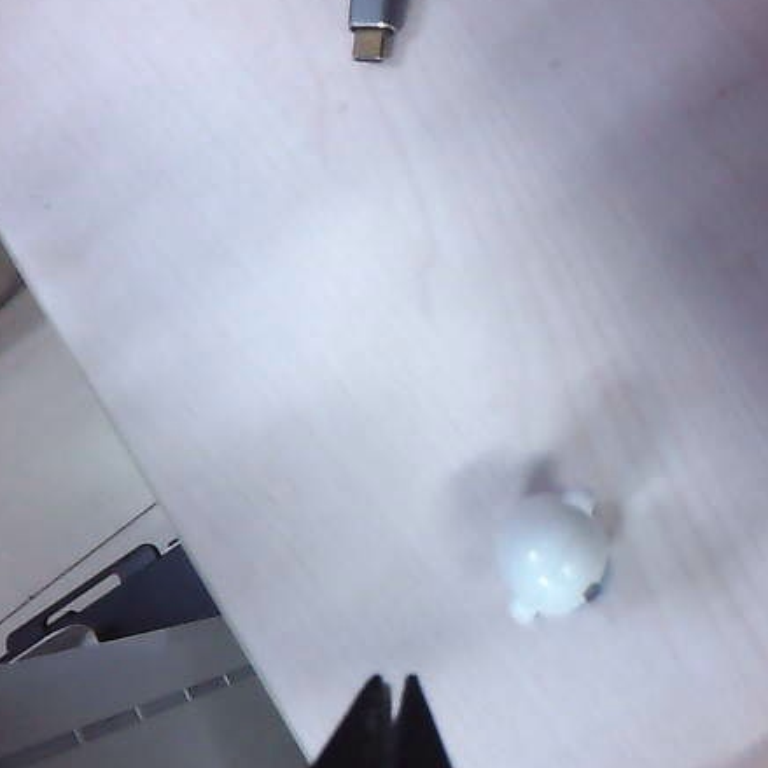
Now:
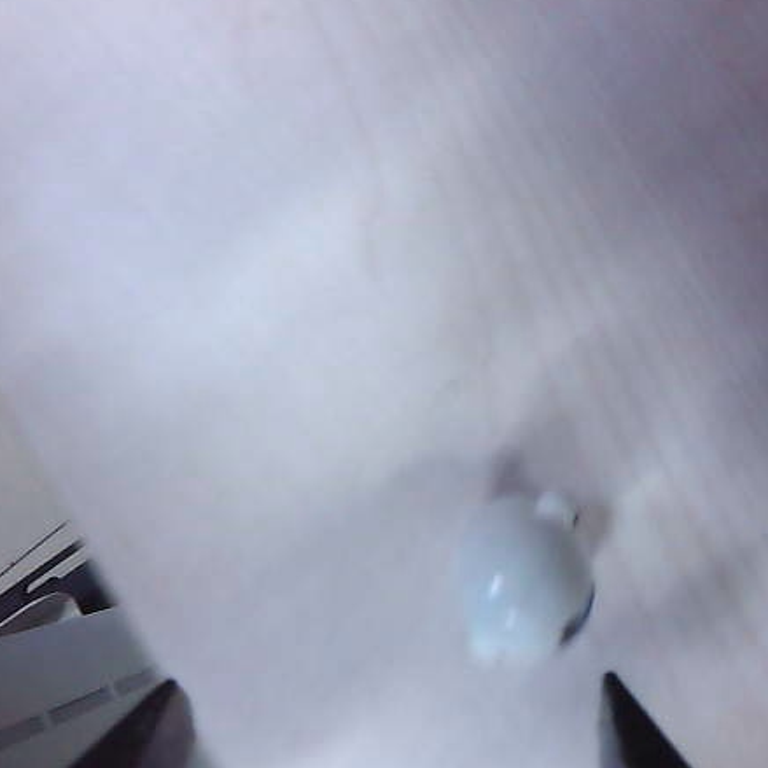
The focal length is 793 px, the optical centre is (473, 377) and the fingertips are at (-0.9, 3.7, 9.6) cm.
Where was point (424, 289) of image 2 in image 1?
[468, 328]
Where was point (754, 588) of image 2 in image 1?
[739, 574]
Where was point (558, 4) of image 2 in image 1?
[581, 101]
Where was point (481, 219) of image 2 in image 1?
[517, 272]
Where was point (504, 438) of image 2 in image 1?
[535, 448]
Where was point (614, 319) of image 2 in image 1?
[626, 354]
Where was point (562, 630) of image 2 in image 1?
[585, 595]
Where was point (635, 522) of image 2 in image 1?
[642, 518]
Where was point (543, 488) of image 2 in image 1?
[567, 487]
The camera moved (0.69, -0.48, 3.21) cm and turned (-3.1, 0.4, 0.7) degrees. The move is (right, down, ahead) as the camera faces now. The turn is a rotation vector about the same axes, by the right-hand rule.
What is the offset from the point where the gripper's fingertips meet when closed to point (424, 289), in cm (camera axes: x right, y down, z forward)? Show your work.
Same point in image 1: (468, 328)
Lens distortion: small
With the camera's turn undone = (468, 328) rotated by (3.1, -0.4, -0.7) degrees = (462, 285)
Shift in x = 462 - 424 = 38 px
Pixels from centre = 462 - 473 = -11 px
Depth = (focal length * move right - pixels from centre * move ahead) / shift = (793 * 0.69 - (-11) * 3.21) / 38 = (547.17 - (-35.31)) / 38 = 582.48 / 38 = 15.3 cm
Right of the camera = (x - centre x) * depth / focal length = (424 - 473) * 15.3 / 793 = -0.9 cm
Down from the camera = (y - centre y) * depth / focal length = (289 - 377) * 15.3 / 793 = -1.7 cm
From the fingertips = (right, down, depth) - fingertips = (-0.9, -1.7, 15.3) - (-0.9, 3.7, 9.6) = (0.0, -5.4, 5.7) cm
Between the fingers? no
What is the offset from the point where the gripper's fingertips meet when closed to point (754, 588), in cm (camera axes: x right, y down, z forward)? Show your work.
Same point in image 1: (739, 574)
Lens distortion: small
With the camera's turn undone = (739, 574) rotated by (3.1, -0.4, -0.7) degrees = (732, 525)
Shift in y = 525 - 588 = -63 px
Pixels from centre = 525 - 377 = 148 px
Depth = (focal length * move down - pixels from centre * move ahead) / shift = (793 * (-0.48) - 148 * 3.21) / (-63) = (-380.64 - 475.08) / (-63) = -855.72 / (-63) = 13.6 cm
Right of the camera = (x - centre x) * depth / focal length = (754 - 473) * 13.6 / 793 = 4.8 cm
Down from the camera = (y - centre y) * depth / focal length = (588 - 377) * 13.6 / 793 = 3.6 cm
From the fingertips = (right, down, depth) - fingertips = (4.8, 3.6, 13.6) - (-0.9, 3.7, 9.6) = (5.7, -0.1, 4.0) cm
Between the fingers? no
